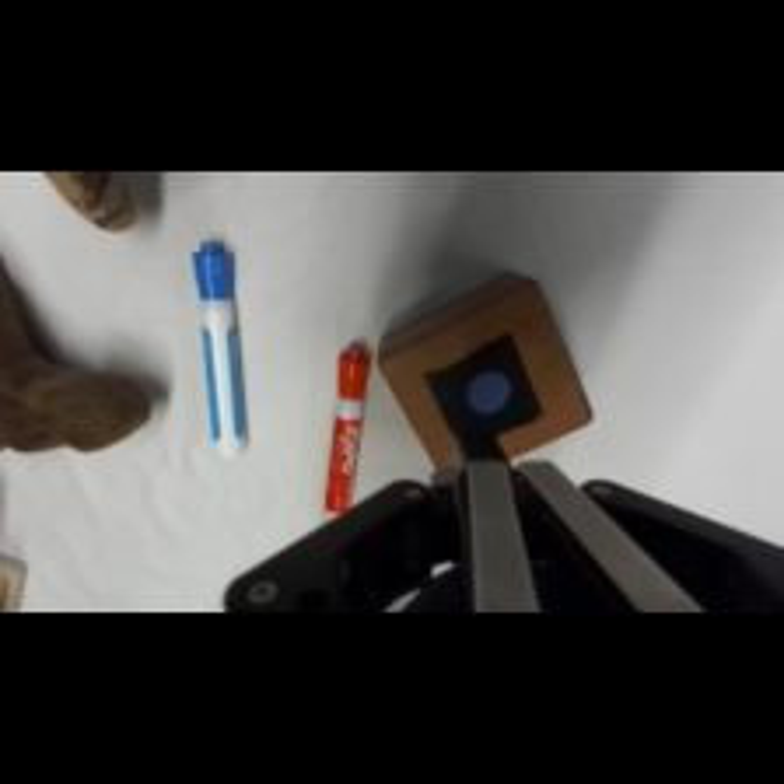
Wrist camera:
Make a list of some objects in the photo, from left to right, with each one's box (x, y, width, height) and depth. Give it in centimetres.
beige wooden object: [0, 556, 28, 56]; 29.5 cm
brown wooden figurine: [46, 172, 90, 59]; 17.6 cm
blue marker: [192, 242, 56, 216]; 21.8 cm
red marker: [326, 346, 45, 172]; 23.4 cm
brown wooden block: [378, 273, 214, 196]; 19.6 cm

